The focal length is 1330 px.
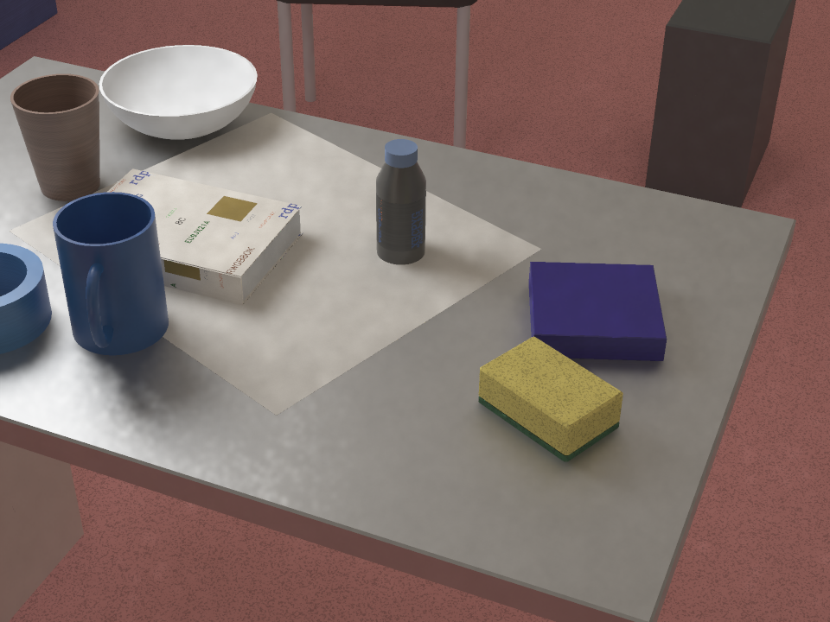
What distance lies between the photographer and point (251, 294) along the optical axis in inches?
47.88

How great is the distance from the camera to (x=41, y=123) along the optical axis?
1.279 metres

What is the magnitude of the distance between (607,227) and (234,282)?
1.232 feet

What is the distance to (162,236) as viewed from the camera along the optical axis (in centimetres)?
123.7

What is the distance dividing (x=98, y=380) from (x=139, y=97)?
0.482 metres

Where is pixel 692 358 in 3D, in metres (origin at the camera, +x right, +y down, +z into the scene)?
(0.239, 0.041, 1.147)

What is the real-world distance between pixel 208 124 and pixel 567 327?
0.486 m

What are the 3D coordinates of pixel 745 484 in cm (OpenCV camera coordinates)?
(56.2, 29.5, 226.3)

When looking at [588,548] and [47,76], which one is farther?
[47,76]

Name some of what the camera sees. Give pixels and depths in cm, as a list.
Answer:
- bottle (400, 205): 121.8 cm
- box (597, 310): 115.9 cm

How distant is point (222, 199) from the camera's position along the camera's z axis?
1289mm

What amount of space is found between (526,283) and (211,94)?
0.486 m

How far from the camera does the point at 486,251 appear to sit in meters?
1.276

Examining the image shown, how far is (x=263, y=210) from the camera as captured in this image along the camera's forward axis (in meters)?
1.274

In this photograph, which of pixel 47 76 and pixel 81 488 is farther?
pixel 81 488

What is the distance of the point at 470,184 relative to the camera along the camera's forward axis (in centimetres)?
137.7

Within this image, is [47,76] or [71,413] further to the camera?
[47,76]

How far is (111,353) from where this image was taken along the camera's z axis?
114.3 centimetres
